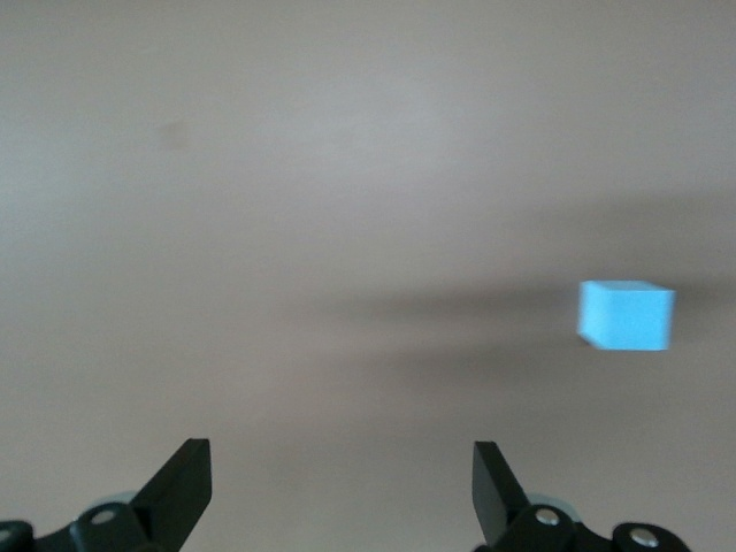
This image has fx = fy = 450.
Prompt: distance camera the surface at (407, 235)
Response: 49.0 cm

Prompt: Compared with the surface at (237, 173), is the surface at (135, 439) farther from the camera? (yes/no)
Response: yes

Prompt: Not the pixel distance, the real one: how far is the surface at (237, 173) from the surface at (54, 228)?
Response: 24.4 cm

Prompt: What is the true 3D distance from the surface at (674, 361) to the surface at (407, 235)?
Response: 32.4 cm

